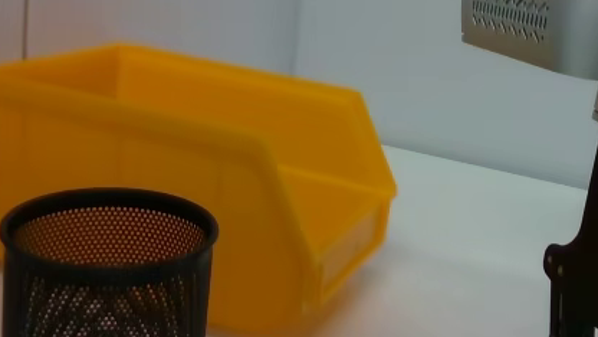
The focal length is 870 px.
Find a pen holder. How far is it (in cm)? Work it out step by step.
Position in the image: (107, 280)
Edge pixels: (3, 324), (204, 324)
Apparent size = 204 − 3 = 201 px
Real size ≈ 7.5 cm
Distance = focal length × real size / apparent size = 870 × 7.5 / 201 = 32.5 cm
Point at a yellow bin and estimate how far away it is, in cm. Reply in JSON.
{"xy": [314, 179], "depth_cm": 57.7}
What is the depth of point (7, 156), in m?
0.505
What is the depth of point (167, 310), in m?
0.334
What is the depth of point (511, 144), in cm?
86.2
